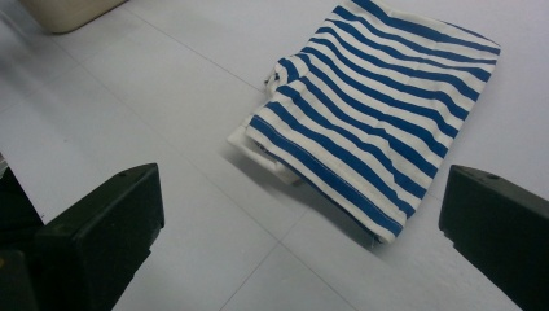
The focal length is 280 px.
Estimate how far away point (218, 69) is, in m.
0.285
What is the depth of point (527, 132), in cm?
21.1
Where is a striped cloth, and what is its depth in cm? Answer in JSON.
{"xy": [374, 93], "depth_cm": 22.9}
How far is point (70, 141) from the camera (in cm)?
25.5
